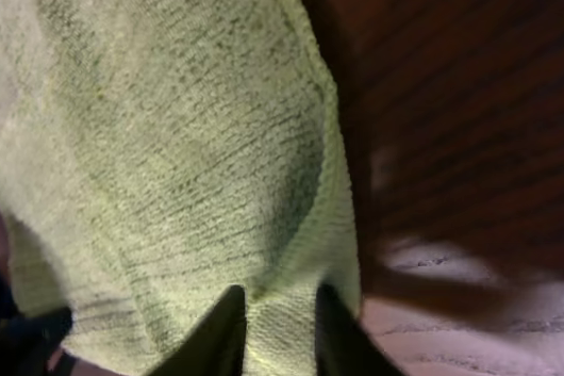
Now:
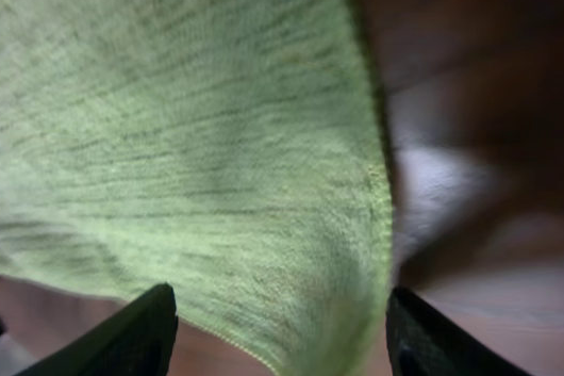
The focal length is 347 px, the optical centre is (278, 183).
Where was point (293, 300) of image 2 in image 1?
out of view
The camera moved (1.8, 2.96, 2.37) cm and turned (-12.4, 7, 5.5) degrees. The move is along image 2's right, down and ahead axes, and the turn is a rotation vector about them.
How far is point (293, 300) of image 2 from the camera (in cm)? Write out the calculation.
Same point in image 1: out of view, so can't triangulate
Estimated depth ≈ 12.3 cm
